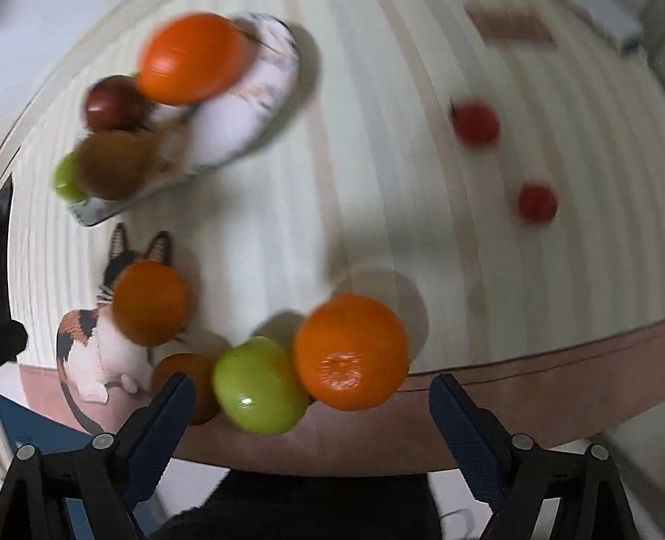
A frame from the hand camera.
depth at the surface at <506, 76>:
0.171 meters
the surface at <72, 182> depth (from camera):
0.208 meters
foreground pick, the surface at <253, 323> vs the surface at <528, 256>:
the surface at <528, 256>
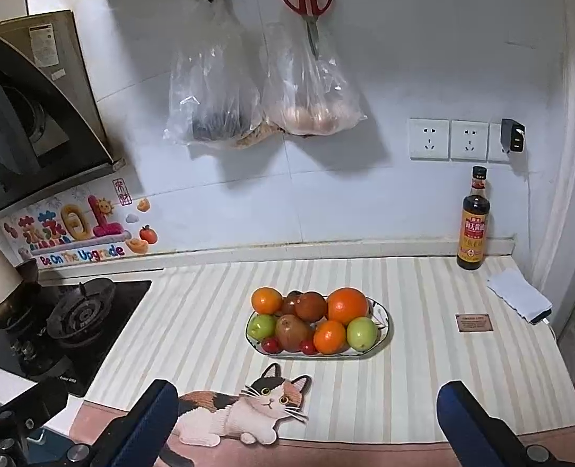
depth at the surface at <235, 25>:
0.527 meters
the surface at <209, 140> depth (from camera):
0.609 meters
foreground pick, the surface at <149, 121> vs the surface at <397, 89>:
the surface at <397, 89>
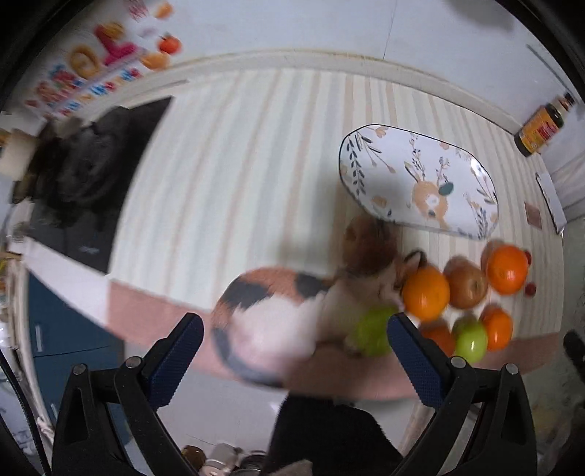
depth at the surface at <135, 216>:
0.313 meters
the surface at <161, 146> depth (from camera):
0.339 meters
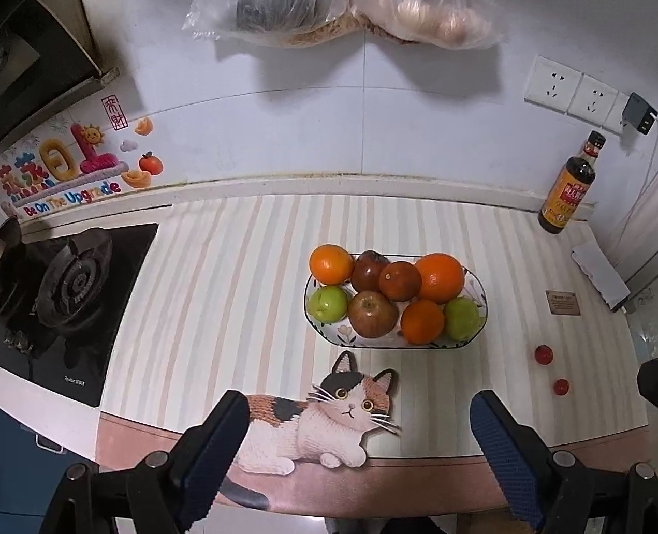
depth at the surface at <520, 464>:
0.064 meters
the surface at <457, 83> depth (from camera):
0.415 meters
